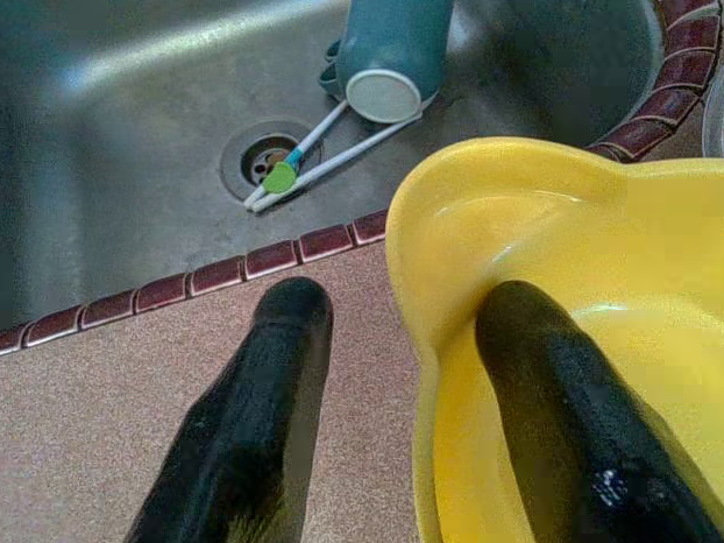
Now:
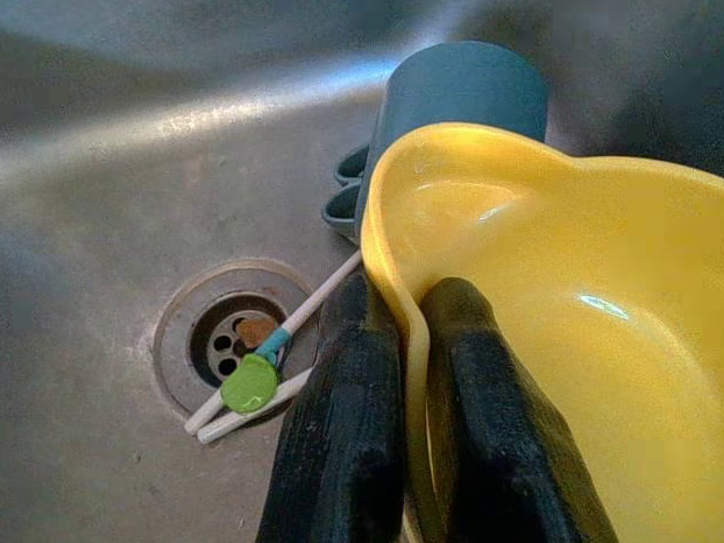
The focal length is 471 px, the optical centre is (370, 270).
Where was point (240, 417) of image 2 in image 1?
[276, 195]
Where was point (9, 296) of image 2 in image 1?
[125, 147]
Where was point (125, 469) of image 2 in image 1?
[211, 230]
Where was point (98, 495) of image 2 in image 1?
[198, 243]
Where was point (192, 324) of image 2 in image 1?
[241, 155]
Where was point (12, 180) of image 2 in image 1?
[119, 74]
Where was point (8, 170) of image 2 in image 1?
[117, 68]
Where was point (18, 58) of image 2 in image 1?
out of view
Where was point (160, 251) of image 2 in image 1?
[215, 114]
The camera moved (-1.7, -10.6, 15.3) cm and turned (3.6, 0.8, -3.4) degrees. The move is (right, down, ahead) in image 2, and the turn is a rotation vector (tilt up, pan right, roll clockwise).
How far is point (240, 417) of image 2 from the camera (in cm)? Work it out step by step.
Match in image 1: (276, 195)
Lens distortion: small
With the camera's turn undone = (276, 195) rotated by (-3.6, -0.8, 3.4) degrees = (274, 219)
Parallax in y = 219 − 417 = -198 px
Pixels from centre = 219 − 270 = -51 px
Depth = (focal length × move down − pixels from centre × move ahead) ÷ parallax = (471 × (-10.6) − (-51) × 15.3) ÷ (-198) = (-4992.6 − (-780.3)) ÷ (-198) = -4212.3 ÷ (-198) = 21.3 cm
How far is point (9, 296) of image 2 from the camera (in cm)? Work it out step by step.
Match in image 1: (125, 147)
Lens distortion: small
With the camera's turn undone = (125, 147) rotated by (-3.6, -0.8, 3.4) degrees = (127, 163)
Parallax in y = 163 − 296 = -133 px
Pixels from centre = 163 − 270 = -107 px
Depth = (focal length × move down − pixels from centre × move ahead) ÷ parallax = (471 × (-10.6) − (-107) × 15.3) ÷ (-133) = (-4992.6 − (-1637.1)) ÷ (-133) = -3355.5 ÷ (-133) = 25.2 cm
